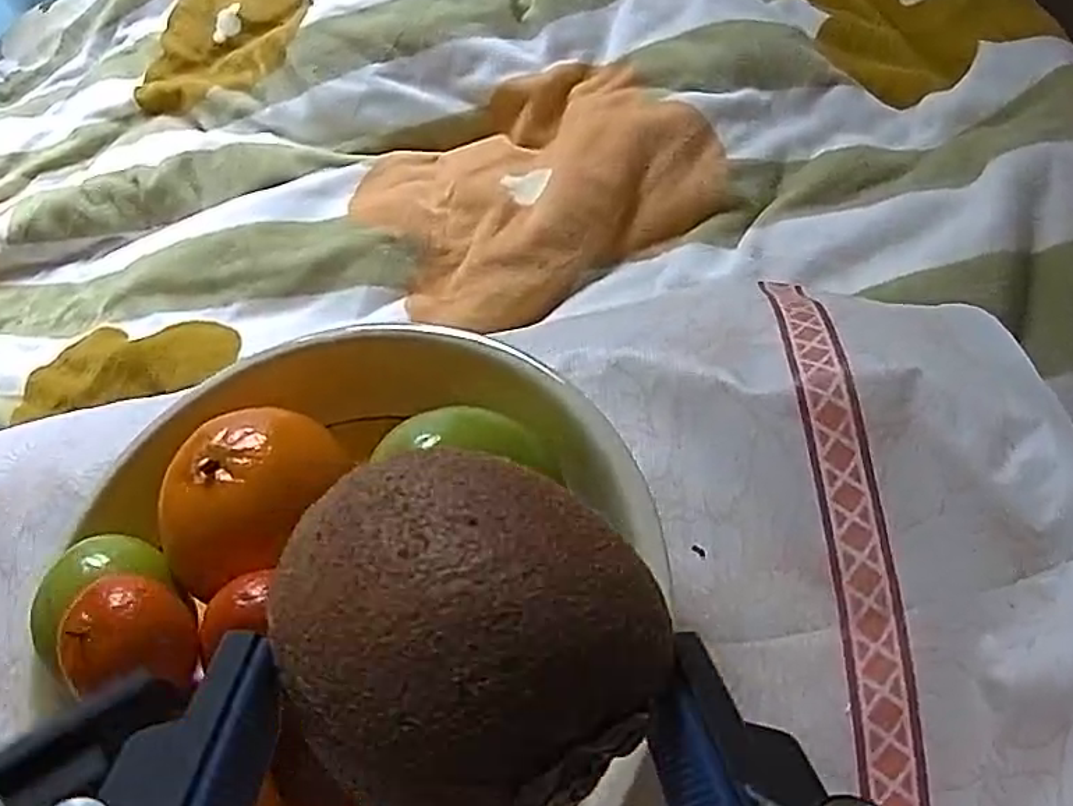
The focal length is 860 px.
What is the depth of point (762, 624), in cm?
21.1
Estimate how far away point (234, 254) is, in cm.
65.1
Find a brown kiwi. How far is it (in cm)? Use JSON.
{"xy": [456, 625], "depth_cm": 9.9}
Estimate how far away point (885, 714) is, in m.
0.19
